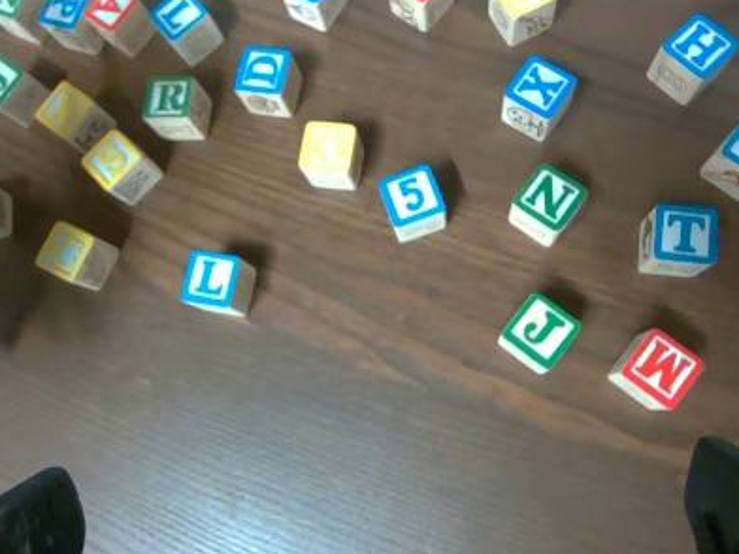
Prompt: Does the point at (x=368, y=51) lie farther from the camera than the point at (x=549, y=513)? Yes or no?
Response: Yes.

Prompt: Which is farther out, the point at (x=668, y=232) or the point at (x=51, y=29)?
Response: The point at (x=51, y=29).

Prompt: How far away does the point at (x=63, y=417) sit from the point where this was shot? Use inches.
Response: 14.7 inches.

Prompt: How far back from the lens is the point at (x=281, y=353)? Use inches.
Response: 14.3 inches.

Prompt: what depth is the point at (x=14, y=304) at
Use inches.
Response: 15.6 inches.

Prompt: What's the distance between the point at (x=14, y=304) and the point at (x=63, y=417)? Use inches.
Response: 3.3 inches.

